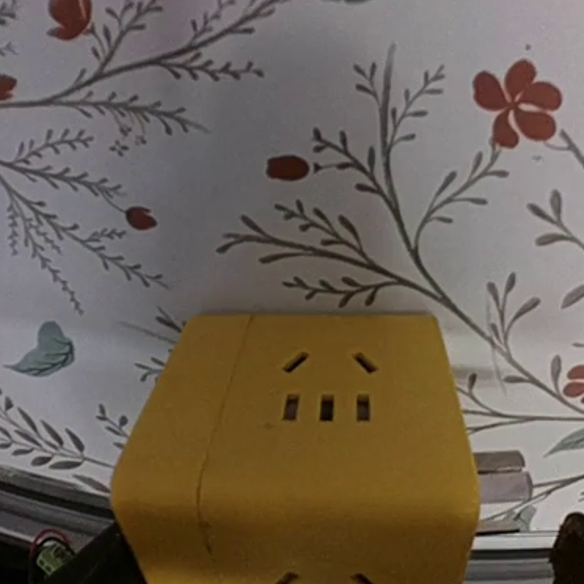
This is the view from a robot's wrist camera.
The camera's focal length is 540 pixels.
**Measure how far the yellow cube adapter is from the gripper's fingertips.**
About 2.8 centimeters.

